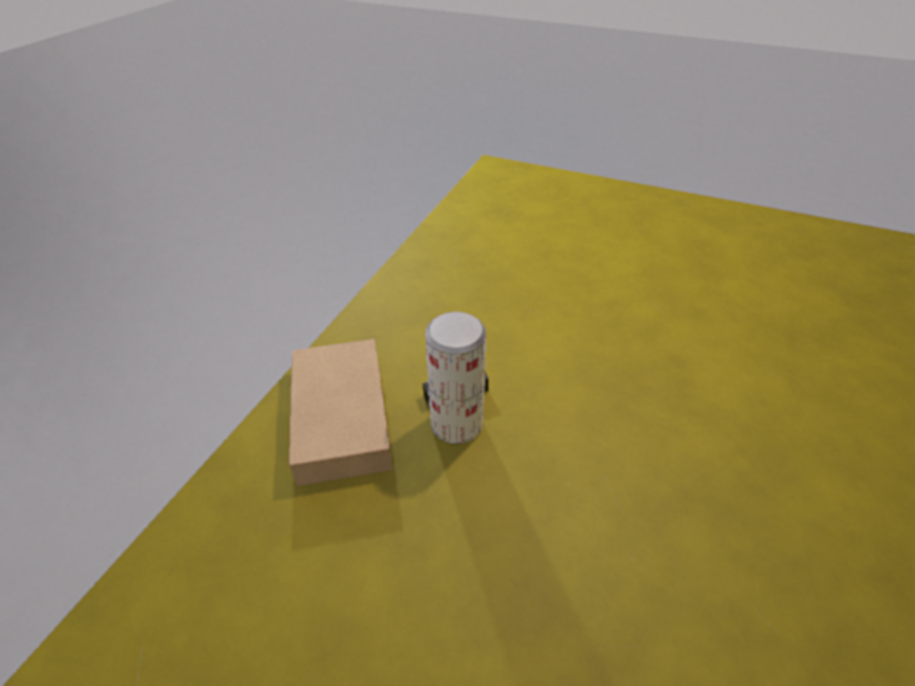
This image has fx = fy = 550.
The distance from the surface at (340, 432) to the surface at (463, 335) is 0.155 m.
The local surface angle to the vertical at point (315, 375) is 90 deg.
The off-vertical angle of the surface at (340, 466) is 0 deg.
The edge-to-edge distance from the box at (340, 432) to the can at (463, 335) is 0.045 m.
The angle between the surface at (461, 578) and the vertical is 90 deg.
